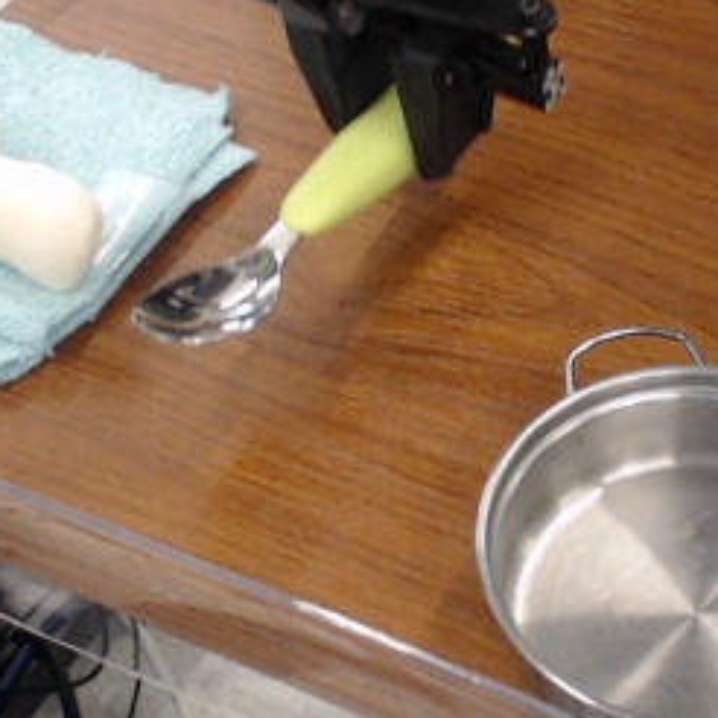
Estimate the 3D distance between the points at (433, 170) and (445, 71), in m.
0.045
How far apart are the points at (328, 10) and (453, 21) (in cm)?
3.8
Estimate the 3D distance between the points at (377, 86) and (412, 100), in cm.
3.9
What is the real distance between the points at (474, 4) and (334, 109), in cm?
7.1
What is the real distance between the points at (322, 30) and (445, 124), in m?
0.040
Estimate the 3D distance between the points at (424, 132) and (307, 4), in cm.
4.5
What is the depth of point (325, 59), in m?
0.467
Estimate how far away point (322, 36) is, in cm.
46.2
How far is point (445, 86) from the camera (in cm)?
44.7
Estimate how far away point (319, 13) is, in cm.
46.0
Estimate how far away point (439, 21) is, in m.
0.444
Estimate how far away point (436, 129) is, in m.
0.464
